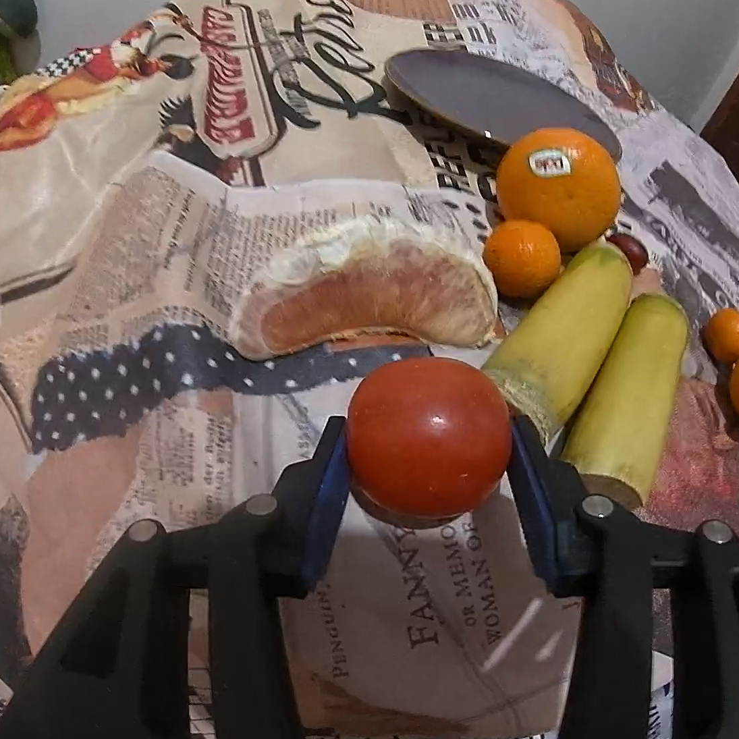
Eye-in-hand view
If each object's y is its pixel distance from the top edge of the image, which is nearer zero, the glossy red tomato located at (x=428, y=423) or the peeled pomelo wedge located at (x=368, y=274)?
The peeled pomelo wedge.
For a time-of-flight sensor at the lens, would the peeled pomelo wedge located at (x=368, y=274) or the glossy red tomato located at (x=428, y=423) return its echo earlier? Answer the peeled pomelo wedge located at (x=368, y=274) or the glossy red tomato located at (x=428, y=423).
The glossy red tomato.
